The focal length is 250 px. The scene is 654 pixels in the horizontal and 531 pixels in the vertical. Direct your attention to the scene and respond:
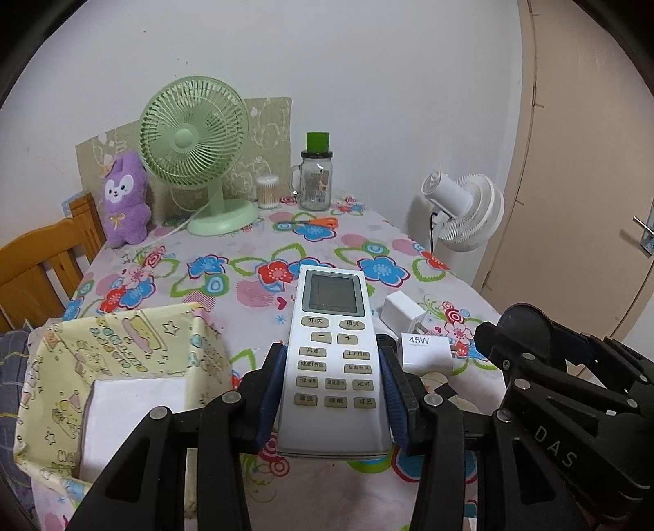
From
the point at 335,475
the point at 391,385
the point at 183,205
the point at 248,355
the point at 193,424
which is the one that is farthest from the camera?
the point at 183,205

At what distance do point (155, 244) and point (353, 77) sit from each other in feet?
2.142

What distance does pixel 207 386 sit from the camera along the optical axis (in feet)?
0.451

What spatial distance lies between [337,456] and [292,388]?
0.033 meters

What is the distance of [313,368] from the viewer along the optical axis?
0.339 feet

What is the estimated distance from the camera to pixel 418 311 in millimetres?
266

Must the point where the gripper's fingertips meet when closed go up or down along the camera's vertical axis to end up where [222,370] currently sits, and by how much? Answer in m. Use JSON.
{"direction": "down", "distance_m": 0.035}

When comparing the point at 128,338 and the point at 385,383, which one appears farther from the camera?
the point at 128,338

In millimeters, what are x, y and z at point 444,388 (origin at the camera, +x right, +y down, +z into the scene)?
(105, 94, 200)

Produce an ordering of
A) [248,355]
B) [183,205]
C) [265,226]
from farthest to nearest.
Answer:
[183,205] → [265,226] → [248,355]

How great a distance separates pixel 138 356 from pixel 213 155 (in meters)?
0.335

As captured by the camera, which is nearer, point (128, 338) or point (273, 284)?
point (128, 338)

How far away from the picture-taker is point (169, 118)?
28.1 cm

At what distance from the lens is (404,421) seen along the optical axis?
0.071m

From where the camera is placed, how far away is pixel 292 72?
0.453 m

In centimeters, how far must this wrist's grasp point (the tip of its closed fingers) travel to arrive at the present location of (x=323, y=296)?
3.2

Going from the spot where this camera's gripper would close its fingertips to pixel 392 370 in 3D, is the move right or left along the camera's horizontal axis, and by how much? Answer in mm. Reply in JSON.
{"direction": "right", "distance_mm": 26}

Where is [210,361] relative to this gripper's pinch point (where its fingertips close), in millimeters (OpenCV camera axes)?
(-85, 20, 29)

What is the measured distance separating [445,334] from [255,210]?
18.45 inches

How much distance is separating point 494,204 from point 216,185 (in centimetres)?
74.5

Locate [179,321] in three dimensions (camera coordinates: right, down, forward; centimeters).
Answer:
(-12.0, 2.8, 17.4)

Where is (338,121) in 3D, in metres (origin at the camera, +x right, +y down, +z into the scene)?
(0.024, -0.450, 0.582)

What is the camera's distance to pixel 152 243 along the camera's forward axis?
44.3 cm

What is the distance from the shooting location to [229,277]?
35.7 centimetres

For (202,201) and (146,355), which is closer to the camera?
(146,355)

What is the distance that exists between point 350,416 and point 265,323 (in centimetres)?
21.9

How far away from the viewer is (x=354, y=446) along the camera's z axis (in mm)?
80
